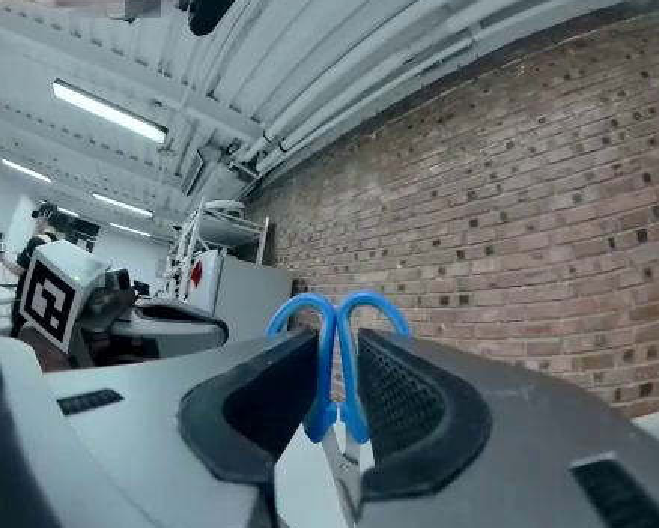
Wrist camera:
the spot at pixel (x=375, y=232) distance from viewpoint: 117.9 centimetres.
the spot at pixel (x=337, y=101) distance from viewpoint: 119.5 centimetres.
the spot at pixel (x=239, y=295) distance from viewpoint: 130.1 centimetres.
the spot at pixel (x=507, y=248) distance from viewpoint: 69.6 centimetres.
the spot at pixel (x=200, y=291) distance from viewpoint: 126.5 centimetres.
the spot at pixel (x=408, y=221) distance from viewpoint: 103.7 centimetres.
